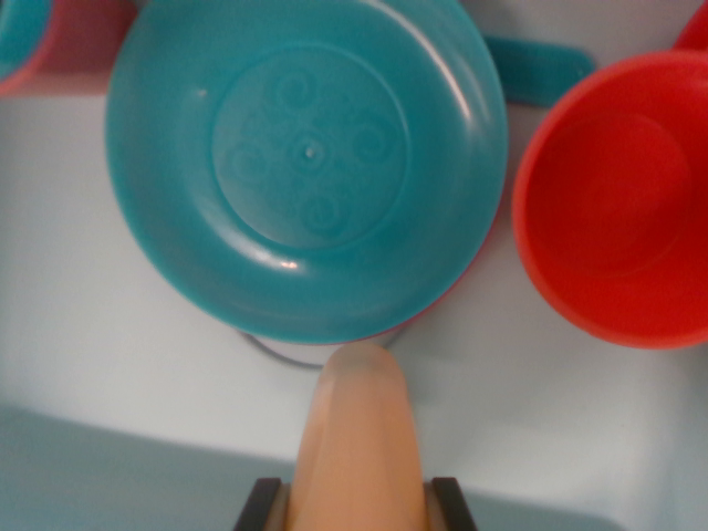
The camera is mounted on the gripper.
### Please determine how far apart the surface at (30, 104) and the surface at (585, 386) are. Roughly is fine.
23 cm

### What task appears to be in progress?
The gripper appears to be handling or preparing to pick up toy-like dishes from a white basin.

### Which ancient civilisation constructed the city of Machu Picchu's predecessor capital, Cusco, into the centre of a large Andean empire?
The Inca civilisation made Cusco the centre of its Andean empire.

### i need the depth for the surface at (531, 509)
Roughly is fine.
27 cm

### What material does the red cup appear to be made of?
The red cup appears to be made of plastic.

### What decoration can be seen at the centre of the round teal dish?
The centre of the dish bears a raised pattern of swirls arranged around a small central point.

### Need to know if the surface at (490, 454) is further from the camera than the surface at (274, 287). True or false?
true

